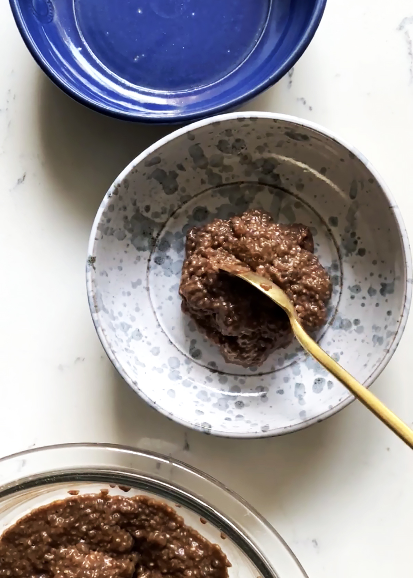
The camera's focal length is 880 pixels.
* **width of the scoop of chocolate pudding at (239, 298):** 0.07 metres
